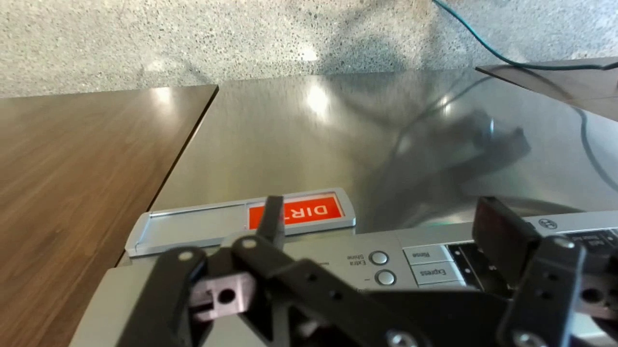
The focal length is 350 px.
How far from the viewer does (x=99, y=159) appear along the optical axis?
462 mm

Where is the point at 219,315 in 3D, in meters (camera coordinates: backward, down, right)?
(-0.117, 0.047, -0.030)

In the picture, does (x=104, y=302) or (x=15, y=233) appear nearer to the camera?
(x=104, y=302)

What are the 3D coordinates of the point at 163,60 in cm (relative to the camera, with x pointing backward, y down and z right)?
(-85.3, -27.7, -35.5)

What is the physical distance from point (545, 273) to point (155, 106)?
0.68 metres

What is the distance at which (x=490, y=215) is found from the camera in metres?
0.15

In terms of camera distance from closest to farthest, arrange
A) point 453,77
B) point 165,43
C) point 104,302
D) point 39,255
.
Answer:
point 104,302 < point 39,255 < point 453,77 < point 165,43

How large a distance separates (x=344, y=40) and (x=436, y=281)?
0.76 meters

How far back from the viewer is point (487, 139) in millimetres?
458

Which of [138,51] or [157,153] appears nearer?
[157,153]

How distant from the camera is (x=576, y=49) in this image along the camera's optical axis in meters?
0.93

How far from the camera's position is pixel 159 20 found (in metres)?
0.81

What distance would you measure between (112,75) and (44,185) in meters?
0.54

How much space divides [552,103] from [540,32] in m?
0.44

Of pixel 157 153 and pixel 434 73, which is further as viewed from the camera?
pixel 434 73

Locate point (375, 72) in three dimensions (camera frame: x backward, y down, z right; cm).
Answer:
(-84.7, -24.6, 15.4)

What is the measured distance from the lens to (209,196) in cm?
34.7

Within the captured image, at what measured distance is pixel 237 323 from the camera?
0.20m

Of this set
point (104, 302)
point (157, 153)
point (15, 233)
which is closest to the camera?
point (104, 302)

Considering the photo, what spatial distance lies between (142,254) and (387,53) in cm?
79.6

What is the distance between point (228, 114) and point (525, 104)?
1.613 feet

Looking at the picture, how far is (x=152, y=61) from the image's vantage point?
0.85 metres

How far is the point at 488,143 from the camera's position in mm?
445
